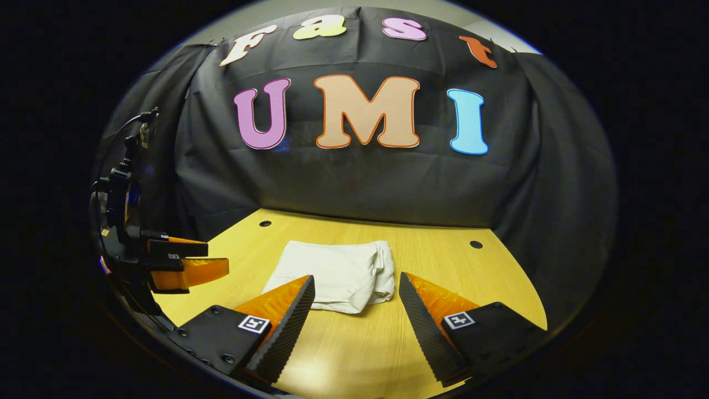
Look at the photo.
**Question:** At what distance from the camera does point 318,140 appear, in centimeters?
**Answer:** The estimated depth of point 318,140 from the camera is 59.2 centimeters.

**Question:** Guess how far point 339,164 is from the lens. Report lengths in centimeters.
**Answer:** From the lens, point 339,164 is about 62.8 centimeters away.

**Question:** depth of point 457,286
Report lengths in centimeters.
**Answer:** In camera coordinates, point 457,286 has a depth of 37.3 centimeters.

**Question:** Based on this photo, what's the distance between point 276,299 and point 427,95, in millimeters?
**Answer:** The 3D distance between point 276,299 and point 427,95 comes to 690 millimeters.

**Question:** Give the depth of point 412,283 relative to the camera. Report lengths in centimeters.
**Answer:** The depth of point 412,283 is 12.3 centimeters.

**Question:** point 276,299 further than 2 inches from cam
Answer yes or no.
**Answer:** yes

